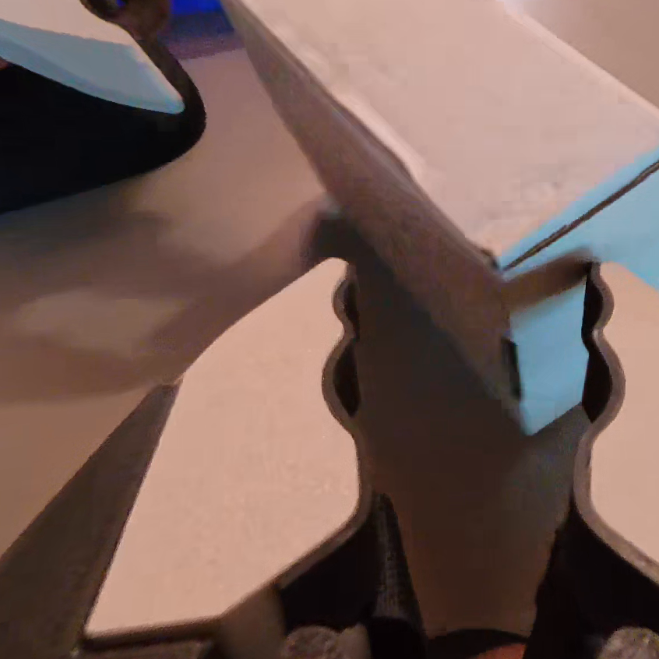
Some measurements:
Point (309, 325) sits 10.8 centimetres from the camera.
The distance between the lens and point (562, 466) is 19.8 centimetres.
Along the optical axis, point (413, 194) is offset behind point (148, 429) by 4.0 centimetres.
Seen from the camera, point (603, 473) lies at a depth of 7.3 centimetres.
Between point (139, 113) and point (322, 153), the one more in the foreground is point (322, 153).
